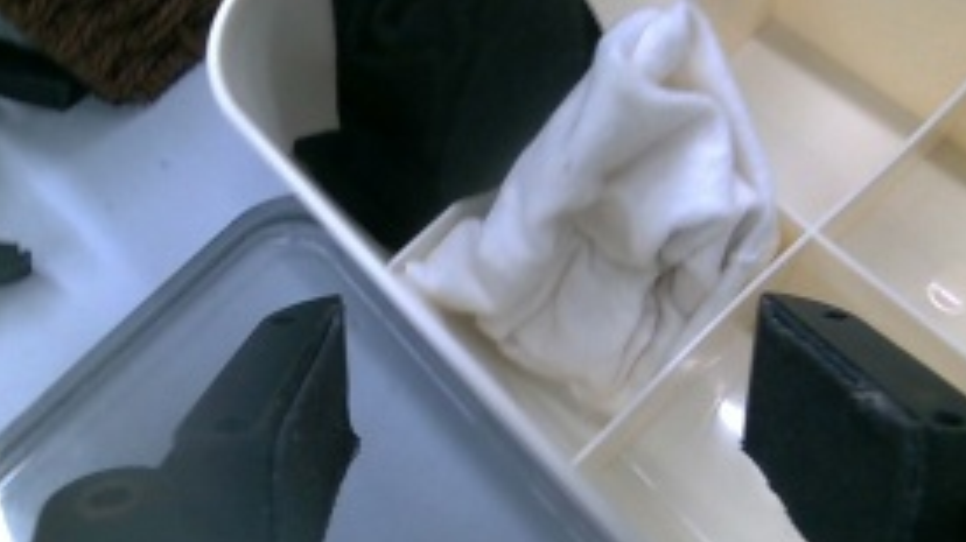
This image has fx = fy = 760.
2 cm wide hole, the white cloth sock pass or not
Write 1 for yes and 0 for no.
Answer: 0
For this image, determine the depth of the black cloth.
Answer: 15 cm
Compute the depth of the white cloth sock in camera coordinates.
Answer: 15 cm
